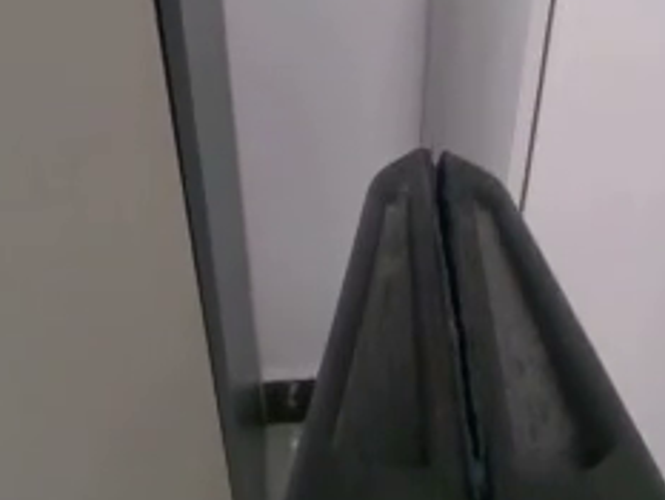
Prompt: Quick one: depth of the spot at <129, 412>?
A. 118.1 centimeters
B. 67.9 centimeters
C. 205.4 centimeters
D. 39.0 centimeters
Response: B.

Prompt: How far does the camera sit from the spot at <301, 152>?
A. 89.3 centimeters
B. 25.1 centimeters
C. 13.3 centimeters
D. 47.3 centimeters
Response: A.

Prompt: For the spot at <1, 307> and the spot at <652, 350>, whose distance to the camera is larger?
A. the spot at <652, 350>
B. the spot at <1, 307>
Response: A.

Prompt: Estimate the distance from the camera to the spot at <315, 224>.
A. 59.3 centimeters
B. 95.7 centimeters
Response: B.

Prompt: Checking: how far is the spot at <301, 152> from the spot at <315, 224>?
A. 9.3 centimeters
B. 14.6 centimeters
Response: A.

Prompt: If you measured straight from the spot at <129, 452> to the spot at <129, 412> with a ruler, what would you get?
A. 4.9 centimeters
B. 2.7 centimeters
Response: A.

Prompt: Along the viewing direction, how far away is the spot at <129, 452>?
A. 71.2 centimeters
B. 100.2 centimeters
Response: A.

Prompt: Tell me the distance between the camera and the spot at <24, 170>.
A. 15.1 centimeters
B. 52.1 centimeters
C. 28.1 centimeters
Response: B.

